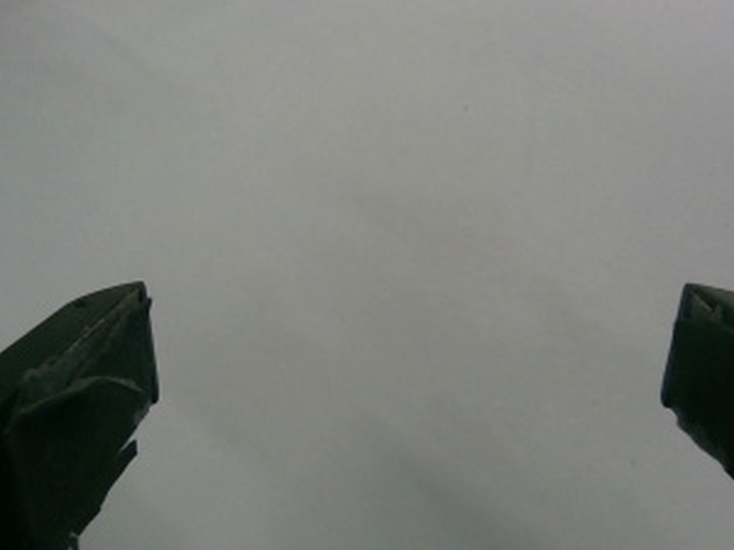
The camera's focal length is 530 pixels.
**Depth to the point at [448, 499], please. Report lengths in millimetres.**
152 mm

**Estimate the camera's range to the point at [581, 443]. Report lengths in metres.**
0.160 m

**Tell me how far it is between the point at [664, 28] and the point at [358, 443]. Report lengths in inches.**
10.5 in

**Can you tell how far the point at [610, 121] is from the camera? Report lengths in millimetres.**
240 mm

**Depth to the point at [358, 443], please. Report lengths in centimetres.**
16.1 cm

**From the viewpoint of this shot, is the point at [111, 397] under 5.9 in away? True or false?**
true

